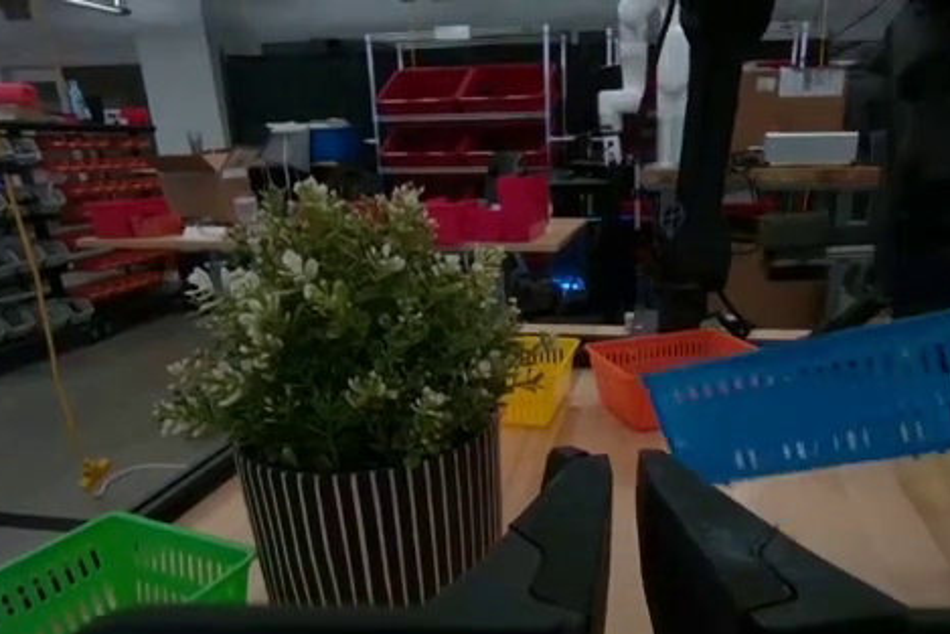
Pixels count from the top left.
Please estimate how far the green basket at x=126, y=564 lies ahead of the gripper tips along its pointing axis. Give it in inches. 8.5 inches more.
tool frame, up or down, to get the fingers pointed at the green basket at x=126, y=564 Go down.
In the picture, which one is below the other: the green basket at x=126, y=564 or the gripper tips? In the picture, the green basket at x=126, y=564 is below the gripper tips.
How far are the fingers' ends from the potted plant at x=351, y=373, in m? About 0.195 metres from the potted plant at x=351, y=373.
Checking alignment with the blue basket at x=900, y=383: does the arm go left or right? Right, I think.
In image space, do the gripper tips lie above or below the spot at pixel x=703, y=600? The gripper tips appear above the spot at pixel x=703, y=600 in the camera image.
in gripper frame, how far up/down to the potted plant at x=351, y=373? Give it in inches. You'd move 1.5 inches down.
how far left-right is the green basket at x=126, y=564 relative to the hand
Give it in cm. 26.9 centimetres to the left.
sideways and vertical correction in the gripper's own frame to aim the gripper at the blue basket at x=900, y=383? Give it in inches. You'd move 5.6 inches to the right and 2.1 inches down.
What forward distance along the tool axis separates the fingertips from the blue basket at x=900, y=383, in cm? 18.9 centimetres or so.
